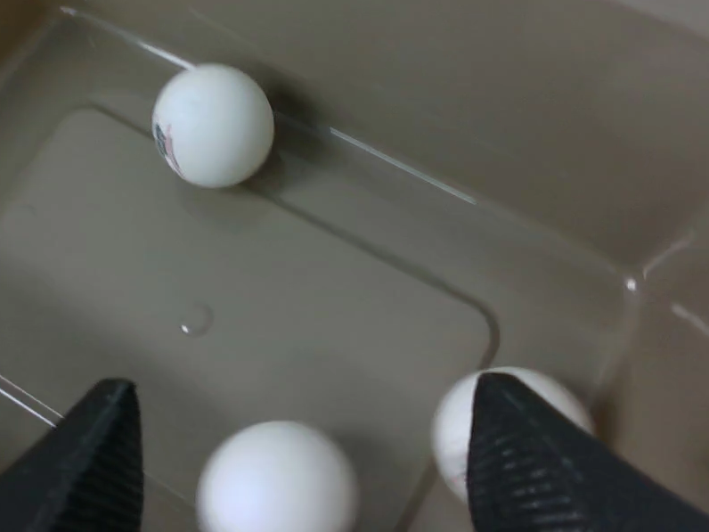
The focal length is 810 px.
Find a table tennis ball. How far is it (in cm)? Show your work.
Location: (211, 120)
Edges: (192, 68), (235, 183)
Size in the image = √((235 - 192)² + (183 - 68)²) = 123 px
Physical size ≈ 4.0 cm
Depth = focal length · physical size / size in the image = 810 · 4.0 / 123 = 26.3 cm
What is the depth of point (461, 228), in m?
0.271
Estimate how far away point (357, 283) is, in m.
0.266
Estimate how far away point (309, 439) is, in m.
0.215
